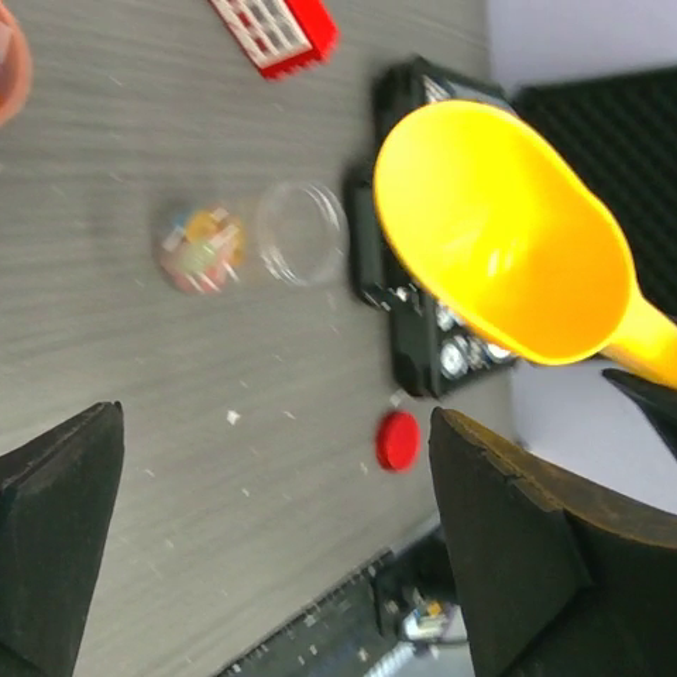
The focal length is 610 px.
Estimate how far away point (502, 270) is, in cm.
22.7
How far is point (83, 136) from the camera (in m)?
0.384
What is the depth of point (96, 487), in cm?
12.7
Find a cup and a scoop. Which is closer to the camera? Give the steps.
Cup: pixel (302, 232), depth: about 36.9 cm
Scoop: pixel (497, 240), depth: about 22.7 cm
Comparison: 22.7 < 36.9
Answer: scoop
